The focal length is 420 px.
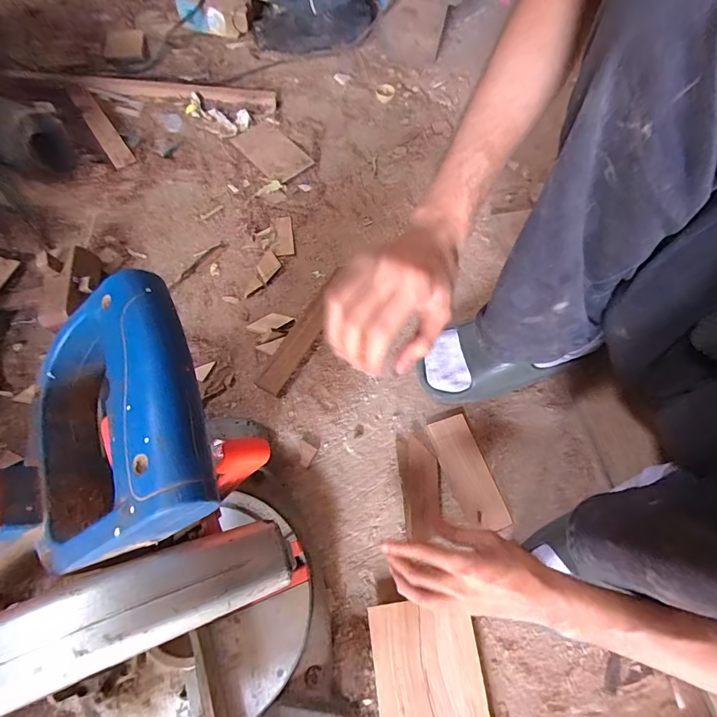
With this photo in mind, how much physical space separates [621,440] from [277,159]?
27.54 inches

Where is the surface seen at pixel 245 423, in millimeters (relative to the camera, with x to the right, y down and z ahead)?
(-137, 79, 500)

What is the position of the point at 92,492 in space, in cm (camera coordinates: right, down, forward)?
(-14.9, 7.5, 23.3)

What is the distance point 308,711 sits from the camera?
39.2 cm

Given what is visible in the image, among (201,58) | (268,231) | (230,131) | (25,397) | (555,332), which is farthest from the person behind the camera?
(201,58)

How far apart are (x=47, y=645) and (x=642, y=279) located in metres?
0.448

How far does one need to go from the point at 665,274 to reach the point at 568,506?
309mm

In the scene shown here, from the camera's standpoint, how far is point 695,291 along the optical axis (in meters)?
0.329

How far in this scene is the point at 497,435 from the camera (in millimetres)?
557

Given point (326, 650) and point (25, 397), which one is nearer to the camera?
point (326, 650)

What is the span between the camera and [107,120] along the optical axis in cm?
77.1

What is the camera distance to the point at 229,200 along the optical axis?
2.343 ft

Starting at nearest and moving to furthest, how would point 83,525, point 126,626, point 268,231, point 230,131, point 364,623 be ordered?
point 126,626, point 83,525, point 364,623, point 268,231, point 230,131

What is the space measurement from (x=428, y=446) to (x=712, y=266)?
34.6 centimetres

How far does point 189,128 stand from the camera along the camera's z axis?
2.567ft

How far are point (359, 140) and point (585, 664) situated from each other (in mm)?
848

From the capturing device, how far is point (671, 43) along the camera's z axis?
0.660 feet

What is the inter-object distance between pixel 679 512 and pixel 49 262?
2.450ft

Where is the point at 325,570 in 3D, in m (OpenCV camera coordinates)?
(-0.038, 0.244, 0.478)

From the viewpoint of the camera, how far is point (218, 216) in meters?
0.696

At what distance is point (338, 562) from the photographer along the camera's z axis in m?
0.483

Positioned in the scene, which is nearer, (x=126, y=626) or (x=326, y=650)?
(x=126, y=626)

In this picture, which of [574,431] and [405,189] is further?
[405,189]
